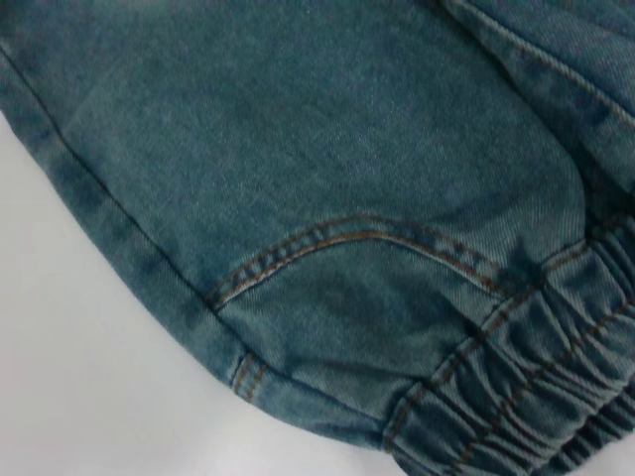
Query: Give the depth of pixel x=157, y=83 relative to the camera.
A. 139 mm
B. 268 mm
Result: B
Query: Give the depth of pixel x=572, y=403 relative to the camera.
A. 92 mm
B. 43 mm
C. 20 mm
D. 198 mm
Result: D
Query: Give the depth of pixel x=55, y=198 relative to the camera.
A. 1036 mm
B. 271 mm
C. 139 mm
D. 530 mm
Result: B
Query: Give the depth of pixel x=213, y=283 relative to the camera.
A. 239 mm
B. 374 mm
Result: A
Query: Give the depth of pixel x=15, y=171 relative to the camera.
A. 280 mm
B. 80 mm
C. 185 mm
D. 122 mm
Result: A
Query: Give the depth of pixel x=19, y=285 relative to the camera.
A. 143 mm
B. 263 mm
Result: B
